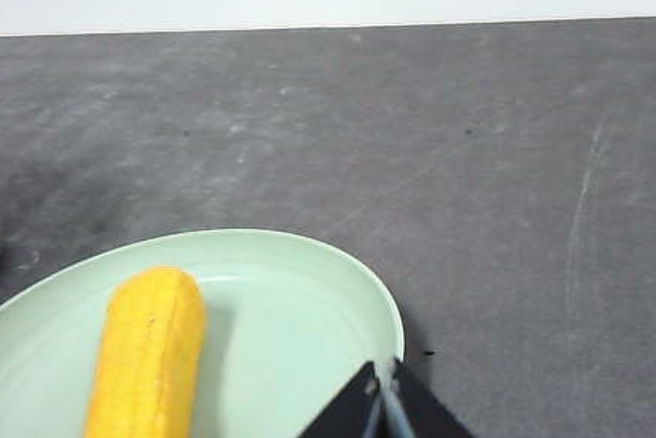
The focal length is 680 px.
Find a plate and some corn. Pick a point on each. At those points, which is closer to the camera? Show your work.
Plate: at (300, 315), depth ≈ 33.2 cm
Corn: at (139, 413), depth ≈ 24.4 cm
Comparison: 24.4 < 33.2
Closer to the camera: corn
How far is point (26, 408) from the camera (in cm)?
29.5
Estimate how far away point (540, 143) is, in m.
0.484
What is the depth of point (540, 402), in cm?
28.3
